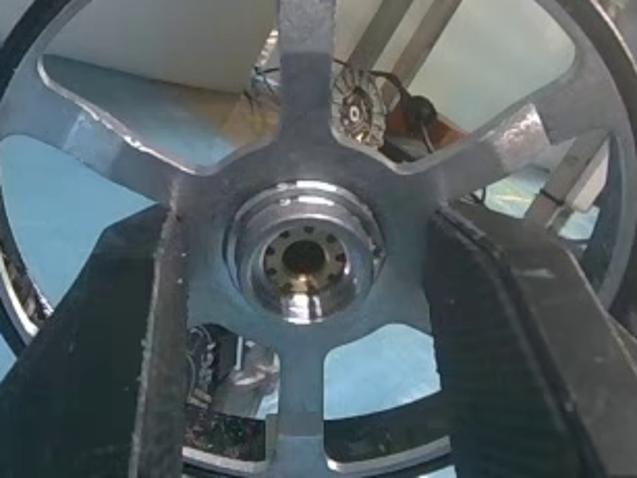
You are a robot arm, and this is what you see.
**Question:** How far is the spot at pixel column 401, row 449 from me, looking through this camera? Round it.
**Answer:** 12 cm.

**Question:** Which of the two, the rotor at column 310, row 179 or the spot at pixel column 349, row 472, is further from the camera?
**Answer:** The spot at pixel column 349, row 472, by depth.

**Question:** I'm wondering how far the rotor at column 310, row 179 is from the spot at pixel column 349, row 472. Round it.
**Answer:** They're about 5 cm apart.

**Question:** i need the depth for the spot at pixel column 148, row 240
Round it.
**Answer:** Looks like 8 cm.

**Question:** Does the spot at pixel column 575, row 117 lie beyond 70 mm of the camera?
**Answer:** Yep.

